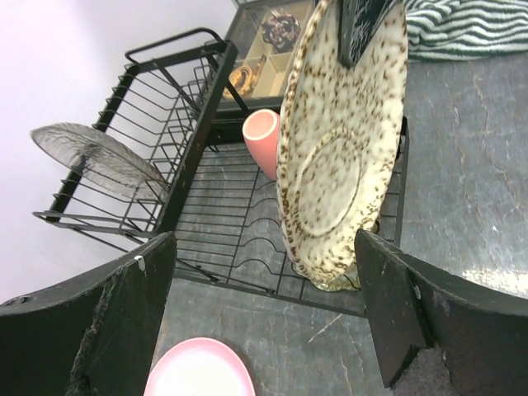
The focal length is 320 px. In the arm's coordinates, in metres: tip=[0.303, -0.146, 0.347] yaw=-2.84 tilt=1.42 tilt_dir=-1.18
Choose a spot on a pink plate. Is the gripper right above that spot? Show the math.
Pink plate: pixel (200, 366)
Going straight down, the gripper lands at: (309, 271)
Gap right in the picture: about -0.281 m
Gap up in the picture: about -0.038 m
Picture right, in the arm's axes = (cos(yaw), sin(yaw)) = (cos(-2.84), sin(-2.84)) = (-0.955, -0.297)
Picture up, in the arm's axes = (-sin(yaw), cos(yaw)) = (0.297, -0.955)
Move = gap right * picture right + gap up * picture up = -0.281 * (-0.955, -0.297) + (-0.038) * (0.297, -0.955) = (0.257, 0.120) m
New position = tip + move = (0.303, -0.146) + (0.257, 0.120) = (0.560, -0.026) m
Distance to move = sqrt(0.257^2 + 0.120^2) = 0.284 m
Lined up (within 0.02 m)? 0.284 >= 0.02, so no
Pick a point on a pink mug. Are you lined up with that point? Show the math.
Pink mug: pixel (261, 127)
Going straight down, the gripper lands at: (309, 271)
Gap right in the picture: about -0.116 m
Gap up in the picture: about 0.275 m
Picture right, in the arm's axes = (cos(yaw), sin(yaw)) = (cos(-2.84), sin(-2.84)) = (-0.955, -0.297)
Picture up, in the arm's axes = (-sin(yaw), cos(yaw)) = (0.297, -0.955)
Move = gap right * picture right + gap up * picture up = -0.116 * (-0.955, -0.297) + 0.275 * (0.297, -0.955) = (0.192, -0.228) m
New position = tip + move = (0.303, -0.146) + (0.192, -0.228) = (0.495, -0.374) m
Distance to move = sqrt(0.192^2 + (-0.228)^2) = 0.298 m
Lined up (within 0.02 m)? 0.298 >= 0.02, so no
